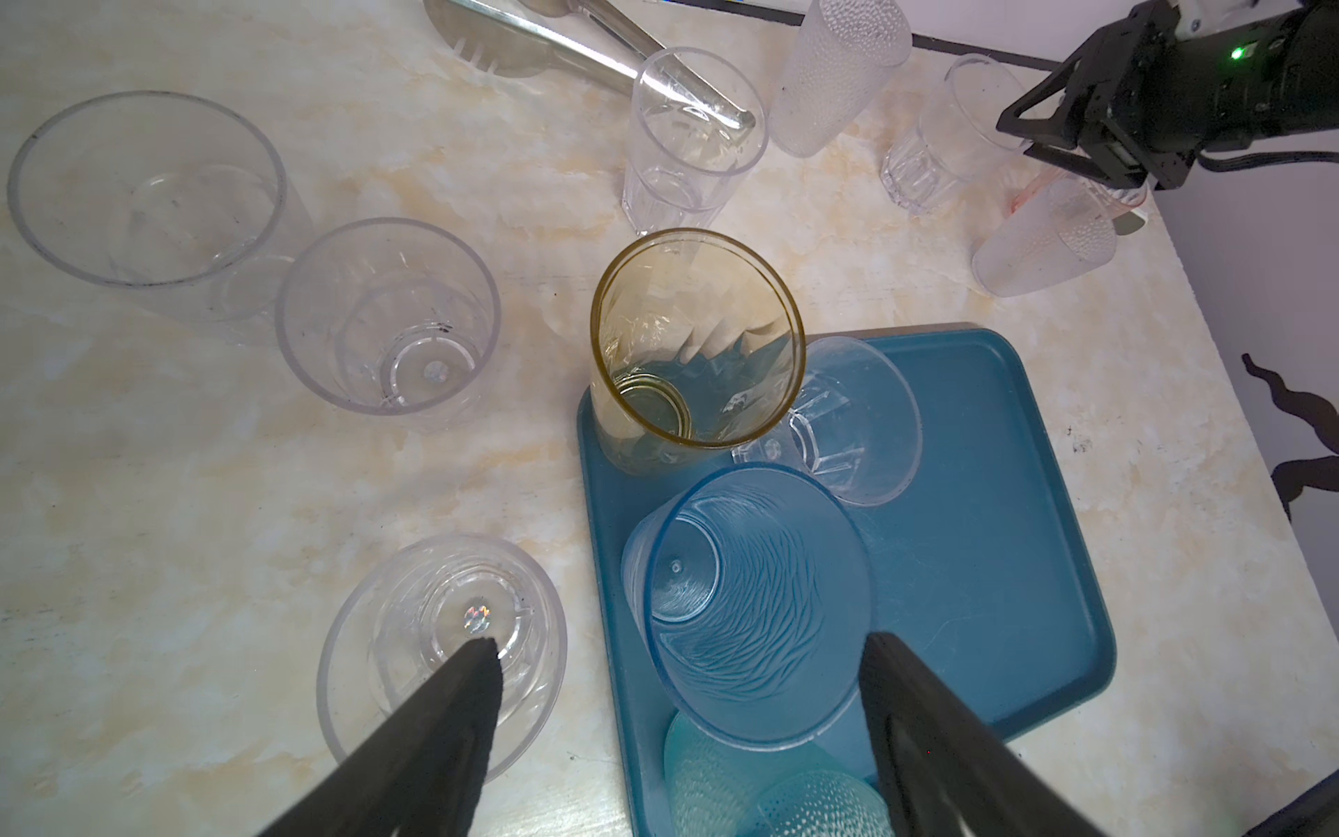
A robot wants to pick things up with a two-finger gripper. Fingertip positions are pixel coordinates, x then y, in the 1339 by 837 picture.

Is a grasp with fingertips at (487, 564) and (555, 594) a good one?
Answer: No

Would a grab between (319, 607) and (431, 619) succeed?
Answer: Yes

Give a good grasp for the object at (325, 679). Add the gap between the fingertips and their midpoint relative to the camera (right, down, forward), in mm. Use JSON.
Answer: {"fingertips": [[280, 640], [456, 674]], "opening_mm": 66, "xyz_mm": [-122, 96, 187]}

